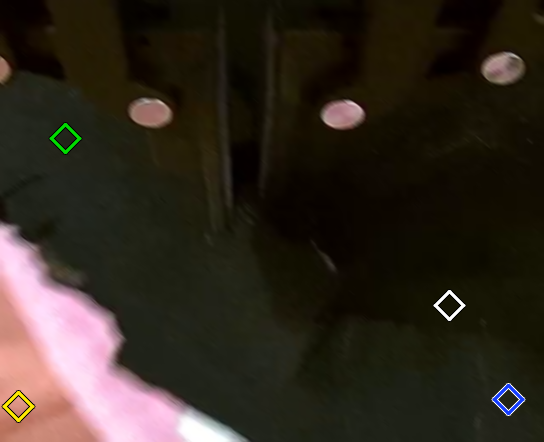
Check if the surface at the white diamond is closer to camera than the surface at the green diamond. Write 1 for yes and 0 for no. 1
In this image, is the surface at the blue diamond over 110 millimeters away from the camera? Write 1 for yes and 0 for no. 1
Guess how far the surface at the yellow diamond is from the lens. about 219 millimeters
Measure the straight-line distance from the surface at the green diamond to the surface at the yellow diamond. about 134 millimeters
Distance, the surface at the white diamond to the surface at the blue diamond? about 35 millimeters
